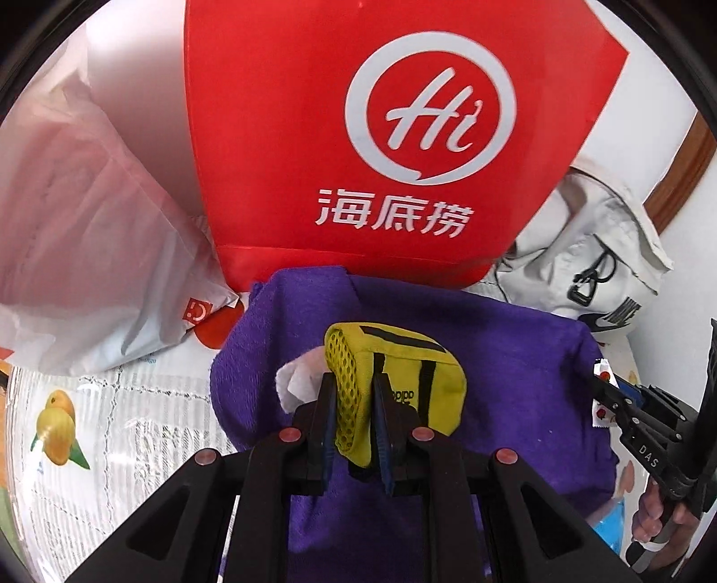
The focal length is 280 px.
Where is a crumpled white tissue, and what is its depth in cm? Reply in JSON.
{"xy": [298, 379], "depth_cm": 11.6}
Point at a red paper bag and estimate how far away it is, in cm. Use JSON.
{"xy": [359, 135], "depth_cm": 10.6}
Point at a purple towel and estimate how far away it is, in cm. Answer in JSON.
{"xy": [516, 359], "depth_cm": 22.4}
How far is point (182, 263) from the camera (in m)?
0.156
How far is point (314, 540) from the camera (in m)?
0.122
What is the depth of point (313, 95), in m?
0.087
